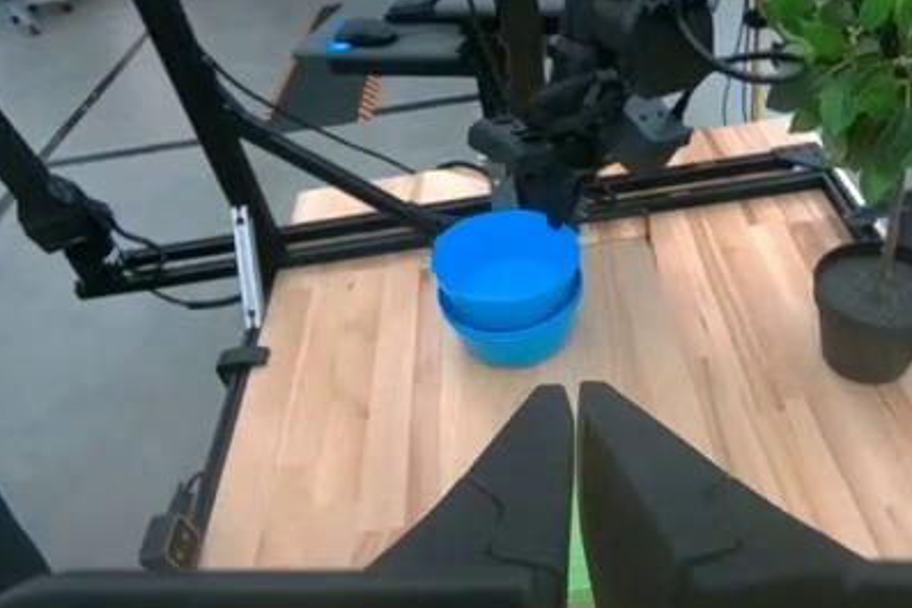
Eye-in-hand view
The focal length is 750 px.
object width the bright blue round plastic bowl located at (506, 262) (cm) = 12
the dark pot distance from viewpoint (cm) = 65
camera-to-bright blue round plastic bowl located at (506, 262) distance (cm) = 64
